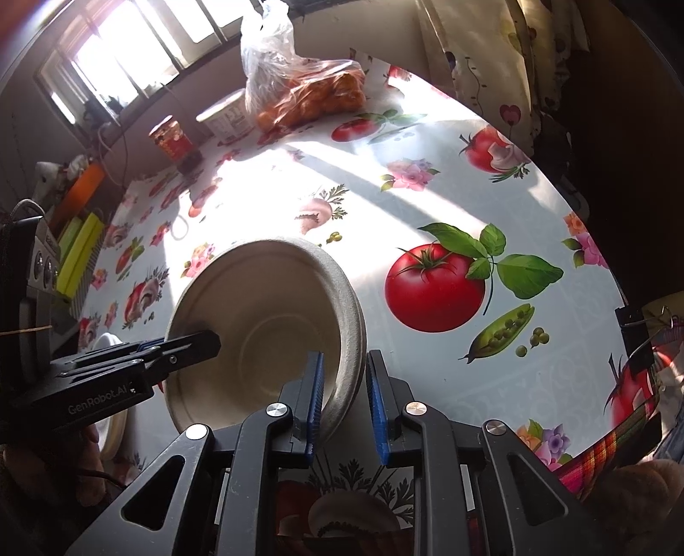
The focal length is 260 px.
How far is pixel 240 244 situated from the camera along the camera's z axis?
0.150 metres

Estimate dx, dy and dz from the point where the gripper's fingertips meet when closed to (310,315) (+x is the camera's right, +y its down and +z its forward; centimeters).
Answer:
(-2.0, -2.1, 3.1)

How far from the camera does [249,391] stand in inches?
6.28

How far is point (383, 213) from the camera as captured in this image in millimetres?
214

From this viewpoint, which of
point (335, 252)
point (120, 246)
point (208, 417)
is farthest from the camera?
point (120, 246)

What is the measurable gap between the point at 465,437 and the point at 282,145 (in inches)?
16.07

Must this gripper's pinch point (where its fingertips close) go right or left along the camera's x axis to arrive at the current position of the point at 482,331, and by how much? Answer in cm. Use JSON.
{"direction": "right", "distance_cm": 8.5}

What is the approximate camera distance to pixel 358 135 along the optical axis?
11.48 inches

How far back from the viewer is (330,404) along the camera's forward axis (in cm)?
9.6

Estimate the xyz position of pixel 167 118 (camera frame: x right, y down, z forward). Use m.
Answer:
(-0.365, -0.361, 0.370)

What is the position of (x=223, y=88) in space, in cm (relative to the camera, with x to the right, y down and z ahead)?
(-31.0, -53.2, 48.9)

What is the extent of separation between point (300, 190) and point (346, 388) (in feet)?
0.758

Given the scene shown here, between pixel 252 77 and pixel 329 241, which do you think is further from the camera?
pixel 252 77

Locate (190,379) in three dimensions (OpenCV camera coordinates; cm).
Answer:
(-9.7, 5.7, 14.2)

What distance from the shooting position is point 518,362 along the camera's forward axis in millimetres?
126

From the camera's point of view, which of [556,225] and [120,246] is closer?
[556,225]

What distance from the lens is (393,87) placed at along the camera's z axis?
1.066 feet

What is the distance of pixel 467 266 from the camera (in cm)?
16.7

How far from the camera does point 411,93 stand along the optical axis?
0.971 feet

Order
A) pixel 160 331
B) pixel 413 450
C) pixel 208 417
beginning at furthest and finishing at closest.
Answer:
pixel 160 331, pixel 208 417, pixel 413 450

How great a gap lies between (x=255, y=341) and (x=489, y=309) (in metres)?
0.156

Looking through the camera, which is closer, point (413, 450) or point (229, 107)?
point (413, 450)

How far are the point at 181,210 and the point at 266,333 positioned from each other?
0.342 metres

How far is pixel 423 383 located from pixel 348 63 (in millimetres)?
457

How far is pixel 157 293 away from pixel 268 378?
234 mm

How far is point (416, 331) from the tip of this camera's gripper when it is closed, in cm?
5.6

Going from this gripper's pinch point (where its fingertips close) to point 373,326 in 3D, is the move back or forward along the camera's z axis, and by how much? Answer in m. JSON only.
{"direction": "forward", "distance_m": 0.041}
